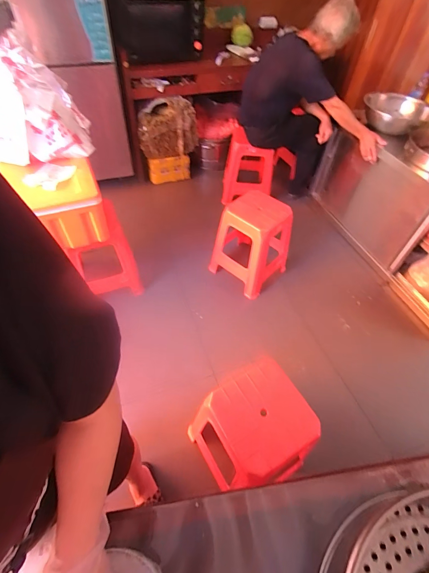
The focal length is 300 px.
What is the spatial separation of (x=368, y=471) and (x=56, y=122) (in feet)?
5.032

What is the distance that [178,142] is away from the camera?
7.497ft

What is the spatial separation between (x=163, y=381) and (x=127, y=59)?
1929mm

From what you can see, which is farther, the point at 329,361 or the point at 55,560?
the point at 329,361

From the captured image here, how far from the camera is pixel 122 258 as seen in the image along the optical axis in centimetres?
163.6

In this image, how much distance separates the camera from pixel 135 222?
242.1 centimetres

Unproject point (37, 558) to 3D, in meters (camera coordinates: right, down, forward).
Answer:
(-0.278, 0.426, 0.471)

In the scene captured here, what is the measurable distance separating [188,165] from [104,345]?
2429 millimetres

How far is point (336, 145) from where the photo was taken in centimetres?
203.8

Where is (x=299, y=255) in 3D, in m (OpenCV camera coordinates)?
(0.546, -0.199, 1.936)

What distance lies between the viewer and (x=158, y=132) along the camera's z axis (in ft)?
7.237

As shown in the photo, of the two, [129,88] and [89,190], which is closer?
[89,190]

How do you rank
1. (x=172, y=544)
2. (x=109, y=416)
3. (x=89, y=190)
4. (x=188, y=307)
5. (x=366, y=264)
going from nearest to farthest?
(x=109, y=416) < (x=172, y=544) < (x=89, y=190) < (x=188, y=307) < (x=366, y=264)

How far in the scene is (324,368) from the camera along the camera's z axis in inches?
59.81

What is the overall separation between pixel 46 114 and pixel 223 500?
1.418 meters

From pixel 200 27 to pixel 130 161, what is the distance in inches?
38.27

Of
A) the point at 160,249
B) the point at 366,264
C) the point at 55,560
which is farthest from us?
the point at 160,249

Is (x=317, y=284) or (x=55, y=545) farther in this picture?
(x=317, y=284)

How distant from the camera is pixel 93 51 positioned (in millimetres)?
1688

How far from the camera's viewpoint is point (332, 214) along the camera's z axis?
225.2cm

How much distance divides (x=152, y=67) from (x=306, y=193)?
4.612ft

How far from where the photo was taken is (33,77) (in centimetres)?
112.9

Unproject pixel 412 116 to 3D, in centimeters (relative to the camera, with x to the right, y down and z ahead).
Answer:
(117.4, -100.8, 178.2)
